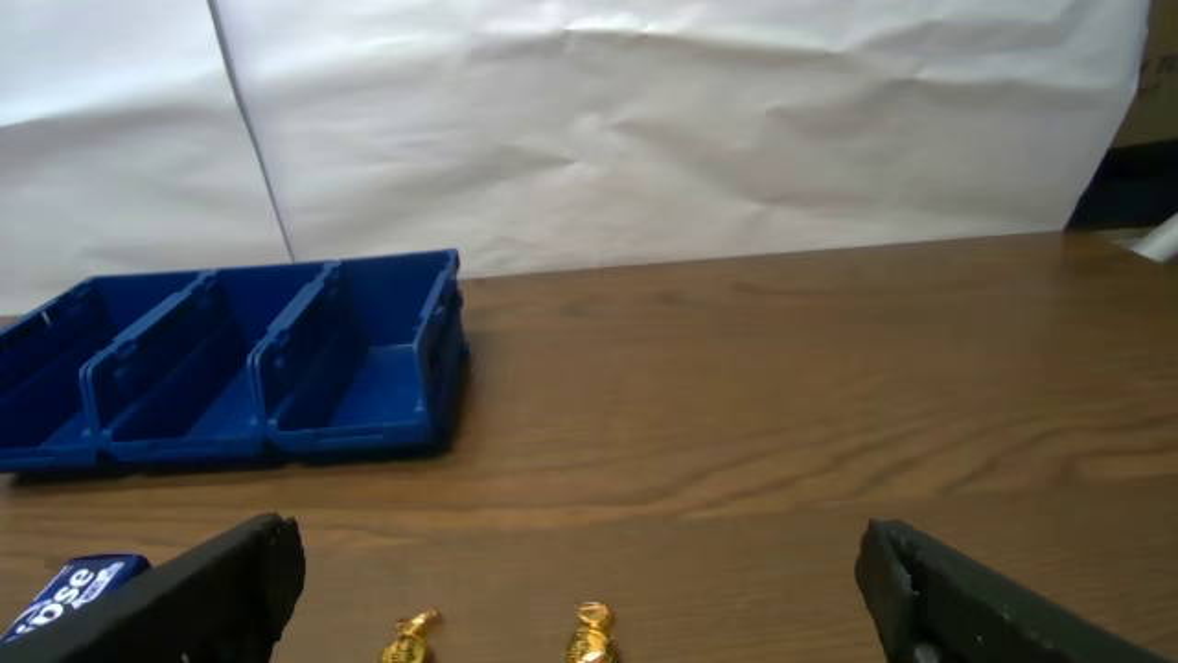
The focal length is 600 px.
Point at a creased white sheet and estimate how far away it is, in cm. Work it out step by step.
Position in the image: (554, 135)
Edge pixels: (260, 137), (1110, 137)
Span in the image = 1110 - 260 = 850 px
Actual span: about 79.5 cm
Depth = focal length * actual span / span in the image = 600 * 79.5 / 850 = 56.1 cm
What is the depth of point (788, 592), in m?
0.281
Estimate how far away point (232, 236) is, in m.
0.574
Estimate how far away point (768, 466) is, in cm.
35.5
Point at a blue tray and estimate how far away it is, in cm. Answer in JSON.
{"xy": [214, 365], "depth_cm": 45.3}
